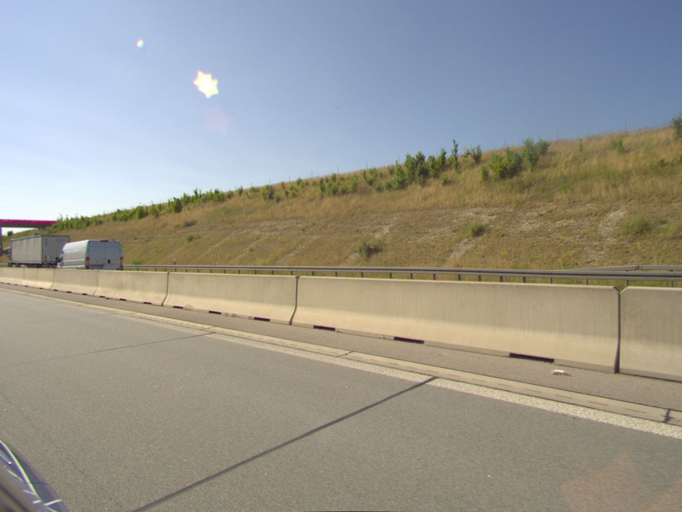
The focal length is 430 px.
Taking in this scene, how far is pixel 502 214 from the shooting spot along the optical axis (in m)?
30.1

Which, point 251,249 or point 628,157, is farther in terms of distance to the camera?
point 251,249

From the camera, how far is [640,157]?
2890 centimetres

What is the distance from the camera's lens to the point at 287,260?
38.7m

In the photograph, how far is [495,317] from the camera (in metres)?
6.13

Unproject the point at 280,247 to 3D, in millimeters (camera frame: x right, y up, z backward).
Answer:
(-5978, 798, -42570)

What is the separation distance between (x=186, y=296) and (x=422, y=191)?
31600 mm

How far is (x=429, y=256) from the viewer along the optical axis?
94.1ft

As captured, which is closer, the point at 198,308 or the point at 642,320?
the point at 642,320

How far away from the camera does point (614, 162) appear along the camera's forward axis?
97.7 ft

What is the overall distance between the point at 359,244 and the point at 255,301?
83.7 ft

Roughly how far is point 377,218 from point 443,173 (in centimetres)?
879

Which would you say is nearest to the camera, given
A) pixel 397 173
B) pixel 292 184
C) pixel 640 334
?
pixel 640 334

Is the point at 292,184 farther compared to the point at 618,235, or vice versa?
the point at 292,184

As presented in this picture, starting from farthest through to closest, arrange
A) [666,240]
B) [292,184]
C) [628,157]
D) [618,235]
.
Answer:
1. [292,184]
2. [628,157]
3. [618,235]
4. [666,240]

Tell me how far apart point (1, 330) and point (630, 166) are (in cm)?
3382

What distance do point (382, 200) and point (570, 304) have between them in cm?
3715

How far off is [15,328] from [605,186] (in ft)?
102

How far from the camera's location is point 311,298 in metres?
8.83

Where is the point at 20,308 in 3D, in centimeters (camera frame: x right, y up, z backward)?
(-1031, -164, -1406)

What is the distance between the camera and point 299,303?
907 centimetres

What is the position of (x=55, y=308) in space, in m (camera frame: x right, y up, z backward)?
(-9.11, -1.63, -13.89)

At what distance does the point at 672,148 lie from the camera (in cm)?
2797
